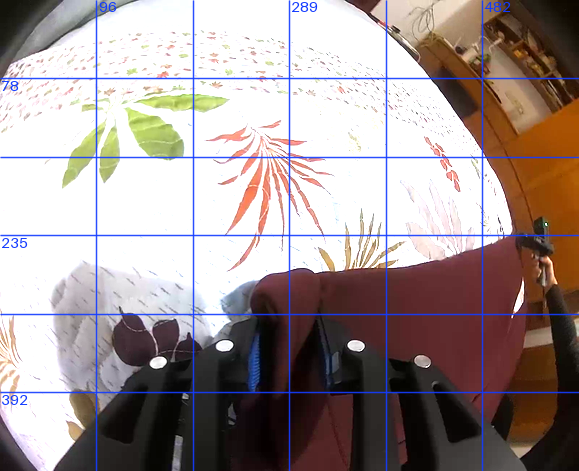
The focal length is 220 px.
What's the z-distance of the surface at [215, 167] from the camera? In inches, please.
5.2 inches
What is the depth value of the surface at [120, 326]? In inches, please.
3.2 inches
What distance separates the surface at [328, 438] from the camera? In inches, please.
3.7 inches
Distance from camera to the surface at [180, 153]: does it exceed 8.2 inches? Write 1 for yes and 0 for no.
0
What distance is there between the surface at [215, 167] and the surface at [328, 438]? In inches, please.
7.1 inches
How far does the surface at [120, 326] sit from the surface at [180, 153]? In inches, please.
4.3 inches
